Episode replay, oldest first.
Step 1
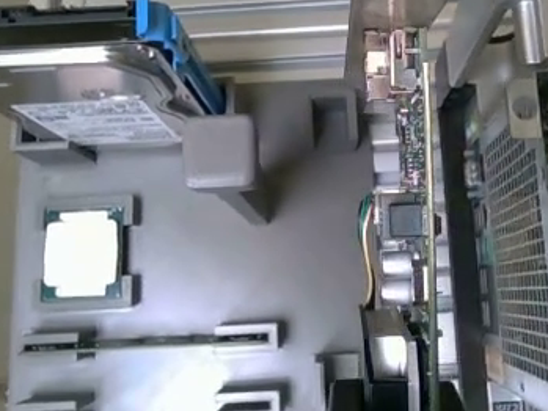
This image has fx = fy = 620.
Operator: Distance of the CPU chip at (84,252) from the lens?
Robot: 14.6in
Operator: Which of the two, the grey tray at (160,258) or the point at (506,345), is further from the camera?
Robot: The grey tray at (160,258)
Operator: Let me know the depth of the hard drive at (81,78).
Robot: 10.5in
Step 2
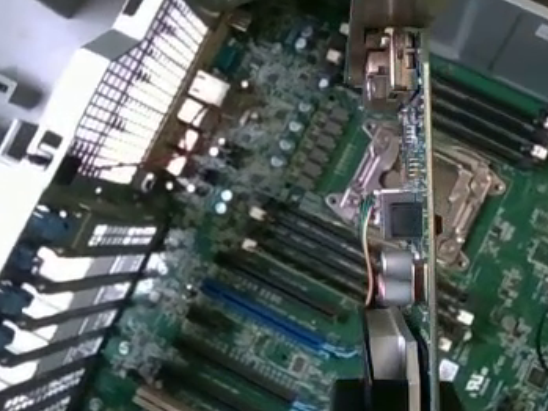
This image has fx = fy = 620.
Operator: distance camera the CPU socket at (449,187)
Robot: 15.6in
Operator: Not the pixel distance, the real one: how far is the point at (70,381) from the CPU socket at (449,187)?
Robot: 10.8in
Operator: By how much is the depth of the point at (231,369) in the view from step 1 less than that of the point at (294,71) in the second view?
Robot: 2.3in
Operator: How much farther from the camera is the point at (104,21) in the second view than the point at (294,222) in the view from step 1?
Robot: 3.5in
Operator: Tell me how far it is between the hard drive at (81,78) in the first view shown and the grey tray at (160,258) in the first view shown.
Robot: 5.7in
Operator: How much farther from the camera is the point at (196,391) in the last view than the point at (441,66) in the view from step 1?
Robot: 3.0in
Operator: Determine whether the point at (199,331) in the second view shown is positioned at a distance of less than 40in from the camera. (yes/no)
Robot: Yes
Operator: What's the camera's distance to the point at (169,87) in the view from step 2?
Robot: 15.3in
